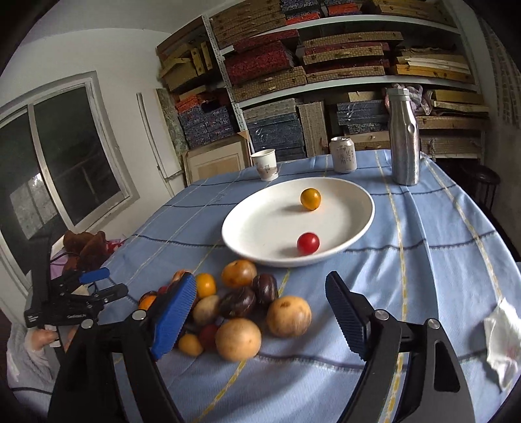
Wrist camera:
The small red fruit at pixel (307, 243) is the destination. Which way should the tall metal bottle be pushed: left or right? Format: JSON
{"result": "left"}
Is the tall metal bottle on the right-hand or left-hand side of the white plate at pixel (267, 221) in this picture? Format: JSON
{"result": "right"}
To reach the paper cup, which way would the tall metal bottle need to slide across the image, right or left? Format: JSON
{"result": "left"}
